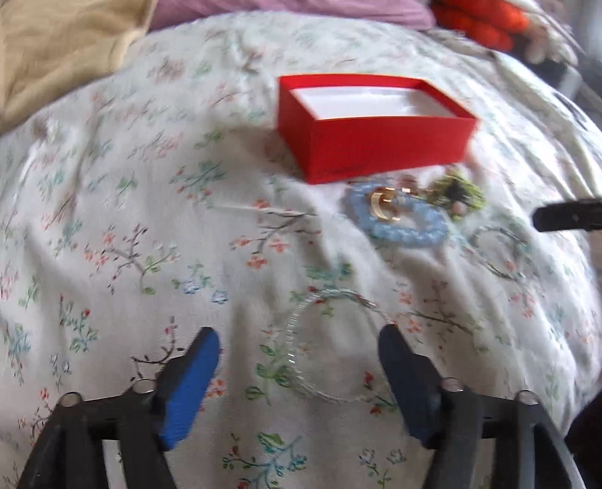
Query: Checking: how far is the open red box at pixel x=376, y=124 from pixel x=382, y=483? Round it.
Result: 23 cm
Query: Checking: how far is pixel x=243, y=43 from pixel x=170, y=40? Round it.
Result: 14 cm
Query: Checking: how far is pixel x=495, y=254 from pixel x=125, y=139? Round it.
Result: 37 cm
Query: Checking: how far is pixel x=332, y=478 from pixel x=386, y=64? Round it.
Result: 52 cm
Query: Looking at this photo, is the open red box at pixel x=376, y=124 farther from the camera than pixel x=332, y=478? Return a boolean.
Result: true
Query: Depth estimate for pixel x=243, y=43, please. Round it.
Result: 33 cm
